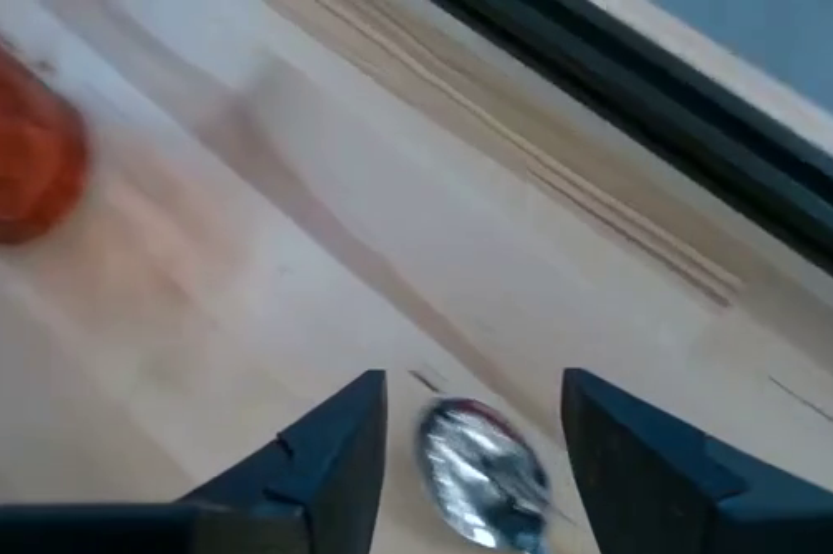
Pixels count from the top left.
- From the wrist camera's point of view, how high or low is the spoon relative to the gripper's aim?
[a] 4.6 centimeters up [b] 4.6 centimeters down
- b
- What's the depth to the spoon?
[a] 9.1 centimeters [b] 15.9 centimeters
- b
